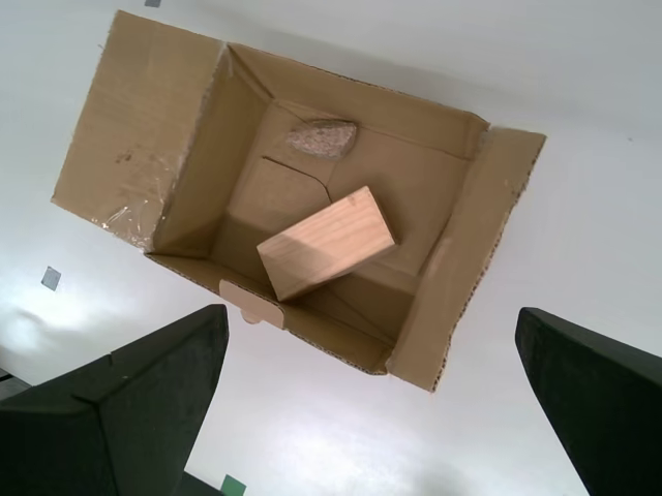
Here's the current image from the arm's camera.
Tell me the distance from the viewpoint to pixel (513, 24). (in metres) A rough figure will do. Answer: 0.40 metres.
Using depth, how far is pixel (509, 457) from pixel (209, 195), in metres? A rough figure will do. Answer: Best guess: 0.38 metres.
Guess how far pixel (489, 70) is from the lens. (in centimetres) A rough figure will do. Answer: Approximately 40 centimetres.
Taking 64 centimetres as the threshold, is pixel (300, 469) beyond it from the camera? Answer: No
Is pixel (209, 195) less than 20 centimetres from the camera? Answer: No
